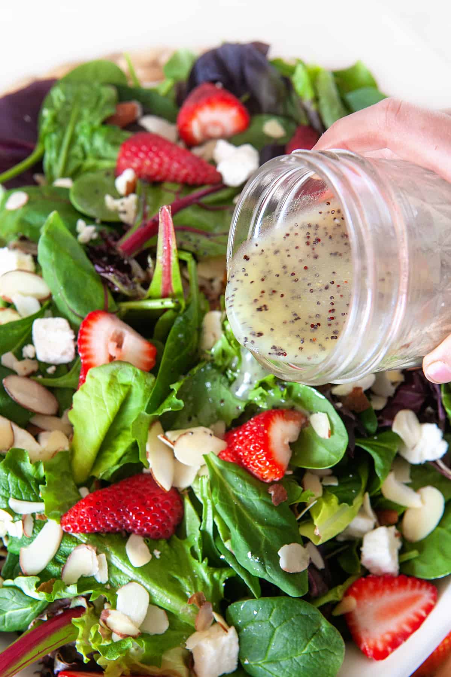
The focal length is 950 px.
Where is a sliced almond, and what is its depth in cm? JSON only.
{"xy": [423, 514], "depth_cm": 29.6}
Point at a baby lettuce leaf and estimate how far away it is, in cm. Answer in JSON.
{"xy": [261, 521], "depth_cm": 27.3}
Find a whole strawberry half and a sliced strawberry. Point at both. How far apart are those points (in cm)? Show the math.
Whole strawberry half: at (127, 510), depth ≈ 27.9 cm
Sliced strawberry: at (163, 161), depth ≈ 33.0 cm
Gap in the image plane ≈ 11.2 cm
Depth gap = 33.0 − 27.9 = 5.1 cm
Straight-line distance = √(gap in the image plane² + depth gap²) = √(11.2² + 5.1²) = 12.3 cm
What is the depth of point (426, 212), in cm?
24.0
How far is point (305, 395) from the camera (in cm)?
28.5
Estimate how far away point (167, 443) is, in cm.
28.5
